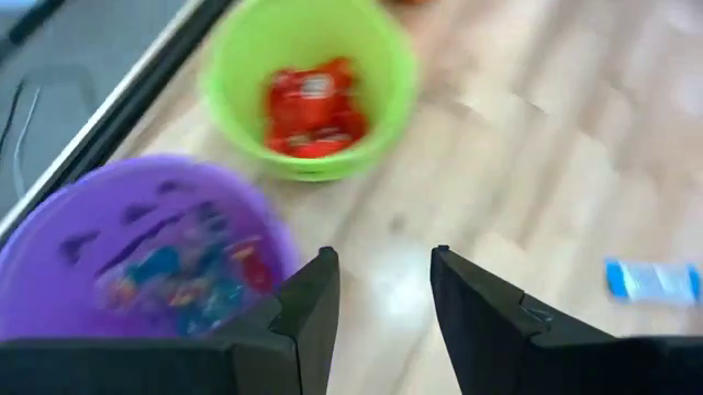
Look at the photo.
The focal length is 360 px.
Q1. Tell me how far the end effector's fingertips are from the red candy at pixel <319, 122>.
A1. 0.225 m from the fingertips.

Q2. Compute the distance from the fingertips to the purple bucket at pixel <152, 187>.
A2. About 0.207 m.

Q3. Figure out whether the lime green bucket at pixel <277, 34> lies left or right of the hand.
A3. Easy: left.

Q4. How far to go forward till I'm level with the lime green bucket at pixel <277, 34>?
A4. 0.238 m along the approach axis.

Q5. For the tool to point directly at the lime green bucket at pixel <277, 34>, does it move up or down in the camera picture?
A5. Up, in its own frame.

